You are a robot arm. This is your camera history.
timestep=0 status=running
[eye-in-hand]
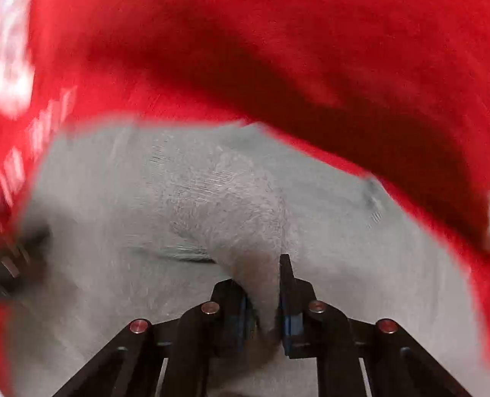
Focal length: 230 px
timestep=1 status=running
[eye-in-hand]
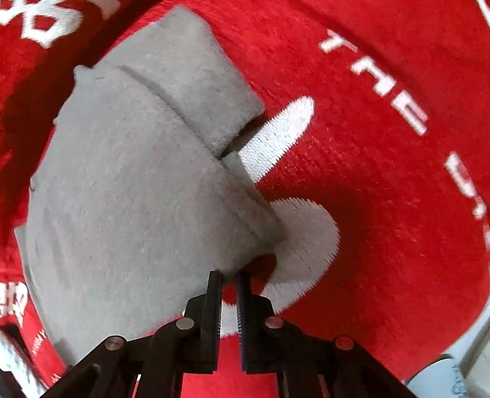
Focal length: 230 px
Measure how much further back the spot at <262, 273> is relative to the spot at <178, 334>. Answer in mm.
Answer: 64 mm
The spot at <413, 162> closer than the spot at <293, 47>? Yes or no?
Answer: yes
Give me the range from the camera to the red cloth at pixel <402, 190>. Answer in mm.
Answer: 112 mm
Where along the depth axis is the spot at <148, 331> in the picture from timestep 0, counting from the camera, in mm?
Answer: 68 mm
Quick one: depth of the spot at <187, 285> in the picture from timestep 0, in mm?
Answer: 146 mm
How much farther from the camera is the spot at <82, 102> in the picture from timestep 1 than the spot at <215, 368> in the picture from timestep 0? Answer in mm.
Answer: 55 mm
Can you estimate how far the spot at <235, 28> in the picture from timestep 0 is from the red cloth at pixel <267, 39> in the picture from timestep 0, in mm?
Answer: 23 mm
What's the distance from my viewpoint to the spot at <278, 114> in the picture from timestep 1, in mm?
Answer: 134 mm
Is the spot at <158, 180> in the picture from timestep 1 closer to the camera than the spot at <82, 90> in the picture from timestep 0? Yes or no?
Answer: yes
